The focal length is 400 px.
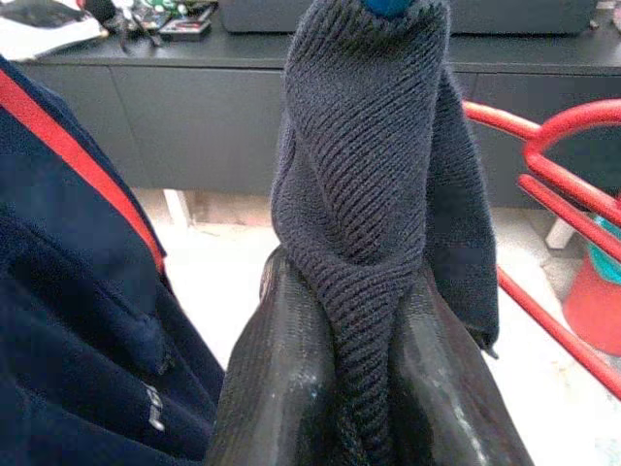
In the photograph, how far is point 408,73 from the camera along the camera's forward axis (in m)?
0.065

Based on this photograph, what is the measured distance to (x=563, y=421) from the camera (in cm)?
78.8

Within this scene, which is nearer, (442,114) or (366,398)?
(366,398)

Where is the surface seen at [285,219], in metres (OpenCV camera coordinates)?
(-0.006, -0.003, 0.077)

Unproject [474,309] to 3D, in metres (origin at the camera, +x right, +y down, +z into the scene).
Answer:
(0.049, 0.023, 0.118)

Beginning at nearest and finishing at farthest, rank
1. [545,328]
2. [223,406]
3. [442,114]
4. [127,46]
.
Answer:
[223,406] < [442,114] < [545,328] < [127,46]

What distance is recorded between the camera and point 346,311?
0.204 ft

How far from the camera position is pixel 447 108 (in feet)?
0.275

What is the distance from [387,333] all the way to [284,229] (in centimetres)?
2.8

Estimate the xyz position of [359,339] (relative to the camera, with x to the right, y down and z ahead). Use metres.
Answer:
(0.007, 0.017, 0.061)

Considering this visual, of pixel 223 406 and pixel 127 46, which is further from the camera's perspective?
pixel 127 46

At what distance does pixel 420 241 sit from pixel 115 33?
1067 mm

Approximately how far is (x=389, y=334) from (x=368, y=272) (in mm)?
10

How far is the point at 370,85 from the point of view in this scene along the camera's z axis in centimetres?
6.5

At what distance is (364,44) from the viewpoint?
0.065m

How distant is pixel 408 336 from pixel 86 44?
3.406ft

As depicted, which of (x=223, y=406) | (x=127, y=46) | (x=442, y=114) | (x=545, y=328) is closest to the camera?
(x=223, y=406)

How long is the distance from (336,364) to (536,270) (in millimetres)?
1180

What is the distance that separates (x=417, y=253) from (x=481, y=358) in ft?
0.064

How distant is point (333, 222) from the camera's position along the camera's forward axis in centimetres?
6.9

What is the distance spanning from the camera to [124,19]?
0.924 metres

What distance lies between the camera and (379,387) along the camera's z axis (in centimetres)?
6.1
